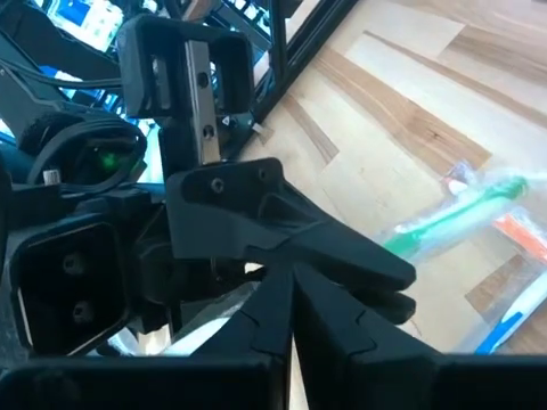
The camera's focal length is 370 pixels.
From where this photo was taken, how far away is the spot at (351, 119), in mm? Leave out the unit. 453
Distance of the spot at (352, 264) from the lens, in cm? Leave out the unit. 10.9
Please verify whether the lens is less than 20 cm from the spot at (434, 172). no
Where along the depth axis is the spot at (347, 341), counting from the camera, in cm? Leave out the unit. 6.3
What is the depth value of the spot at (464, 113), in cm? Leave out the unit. 33.5
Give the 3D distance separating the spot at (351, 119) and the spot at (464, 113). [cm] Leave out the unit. 14.2
